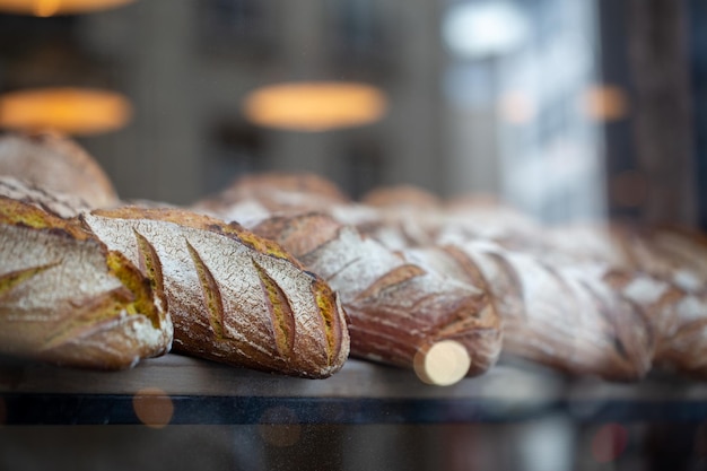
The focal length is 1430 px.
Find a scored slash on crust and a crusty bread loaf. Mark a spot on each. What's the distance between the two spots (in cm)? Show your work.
Scored slash on crust: pixel (278, 312), depth ≈ 90.0 cm
Crusty bread loaf: pixel (232, 290), depth ≈ 89.1 cm
Offset in the image plane ≈ 3.1 cm
Depth offset = 90.0 - 89.1 = 0.9 cm
Distance = √(offset in the image plane² + depth offset²) = √(3.1² + 0.9²) = 3.2 cm
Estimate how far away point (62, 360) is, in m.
0.802
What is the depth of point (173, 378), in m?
0.863
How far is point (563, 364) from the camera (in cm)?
110.4
